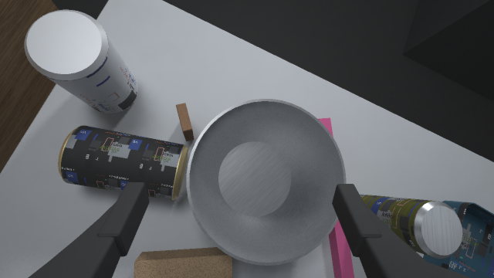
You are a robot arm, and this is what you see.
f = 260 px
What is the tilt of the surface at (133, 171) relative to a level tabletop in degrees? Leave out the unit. 13
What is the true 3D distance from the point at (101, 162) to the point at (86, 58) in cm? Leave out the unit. 10.3
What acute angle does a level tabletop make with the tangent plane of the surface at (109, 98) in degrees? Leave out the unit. 90
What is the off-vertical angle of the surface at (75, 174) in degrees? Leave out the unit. 50
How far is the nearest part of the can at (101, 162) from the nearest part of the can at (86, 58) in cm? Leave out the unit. 2.4
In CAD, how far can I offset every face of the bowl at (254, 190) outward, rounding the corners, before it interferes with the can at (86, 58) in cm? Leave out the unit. 10.2
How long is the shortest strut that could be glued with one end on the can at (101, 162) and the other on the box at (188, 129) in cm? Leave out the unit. 0.8
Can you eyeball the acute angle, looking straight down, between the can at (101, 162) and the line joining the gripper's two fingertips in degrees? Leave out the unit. 10
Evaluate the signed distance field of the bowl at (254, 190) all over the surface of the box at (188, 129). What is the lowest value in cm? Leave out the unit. 1.1
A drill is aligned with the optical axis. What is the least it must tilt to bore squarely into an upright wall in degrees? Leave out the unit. 77
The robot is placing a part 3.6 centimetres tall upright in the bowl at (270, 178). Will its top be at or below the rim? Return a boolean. True
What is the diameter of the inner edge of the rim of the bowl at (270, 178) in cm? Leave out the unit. 16.9
